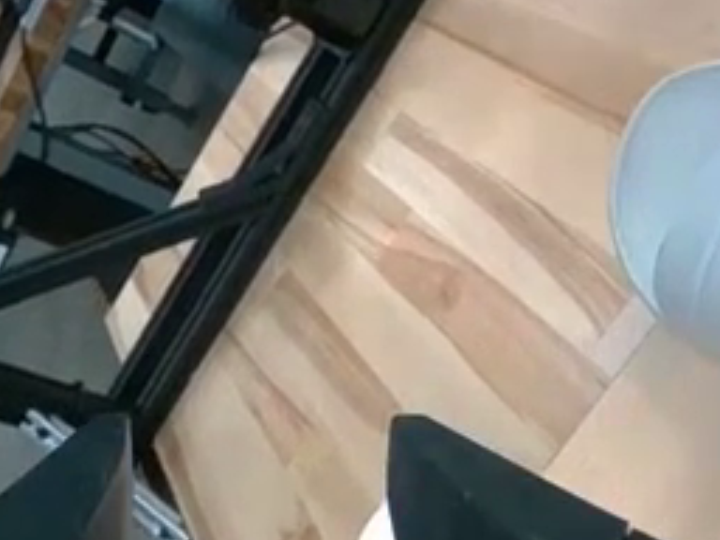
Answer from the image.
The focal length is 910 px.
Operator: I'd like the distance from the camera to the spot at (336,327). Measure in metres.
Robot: Around 0.598 metres
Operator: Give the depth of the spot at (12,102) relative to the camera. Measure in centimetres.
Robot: Around 159.2 centimetres
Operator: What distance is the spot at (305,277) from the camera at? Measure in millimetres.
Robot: Around 643 millimetres
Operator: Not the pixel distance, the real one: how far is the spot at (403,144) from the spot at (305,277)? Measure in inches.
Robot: Around 4.4 inches
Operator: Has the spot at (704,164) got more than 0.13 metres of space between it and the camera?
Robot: Yes
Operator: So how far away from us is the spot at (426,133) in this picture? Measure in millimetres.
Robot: Around 599 millimetres
